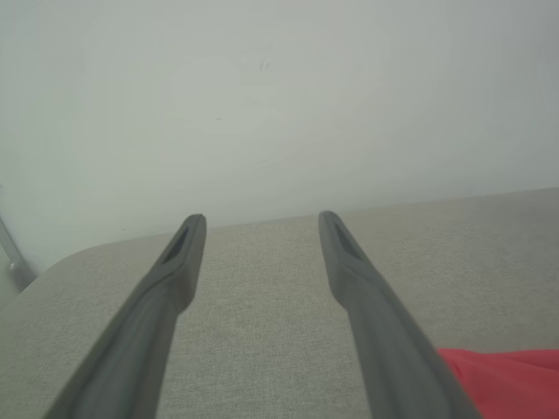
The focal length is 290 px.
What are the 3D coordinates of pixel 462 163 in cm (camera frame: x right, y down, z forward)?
(43.2, -10.9, 66.2)

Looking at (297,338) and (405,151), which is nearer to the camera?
(297,338)

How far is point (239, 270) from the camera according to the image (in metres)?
0.365

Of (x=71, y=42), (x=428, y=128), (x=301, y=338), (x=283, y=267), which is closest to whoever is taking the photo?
(x=301, y=338)

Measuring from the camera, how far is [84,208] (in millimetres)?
655

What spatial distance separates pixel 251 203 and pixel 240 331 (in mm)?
412

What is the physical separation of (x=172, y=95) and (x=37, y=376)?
0.491m

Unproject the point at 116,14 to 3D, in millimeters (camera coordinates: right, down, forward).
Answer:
(-299, -359, 499)

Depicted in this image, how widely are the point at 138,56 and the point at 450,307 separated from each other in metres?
0.636

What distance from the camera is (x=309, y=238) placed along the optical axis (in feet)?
1.372

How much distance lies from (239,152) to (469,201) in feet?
1.464

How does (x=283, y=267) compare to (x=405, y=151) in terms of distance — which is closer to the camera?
(x=283, y=267)

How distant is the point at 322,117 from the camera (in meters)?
0.598

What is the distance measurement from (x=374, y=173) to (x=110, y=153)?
1.924ft

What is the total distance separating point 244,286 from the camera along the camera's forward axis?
1.101ft

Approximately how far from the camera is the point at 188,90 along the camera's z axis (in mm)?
560

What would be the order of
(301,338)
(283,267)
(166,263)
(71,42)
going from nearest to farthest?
1. (166,263)
2. (301,338)
3. (283,267)
4. (71,42)

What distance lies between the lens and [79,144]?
591 millimetres

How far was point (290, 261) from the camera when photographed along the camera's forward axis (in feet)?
1.211

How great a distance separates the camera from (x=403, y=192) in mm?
681

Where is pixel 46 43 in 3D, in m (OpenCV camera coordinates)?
(-0.441, -0.314, 0.509)

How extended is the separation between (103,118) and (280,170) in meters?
0.384

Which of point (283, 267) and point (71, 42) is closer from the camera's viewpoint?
point (283, 267)
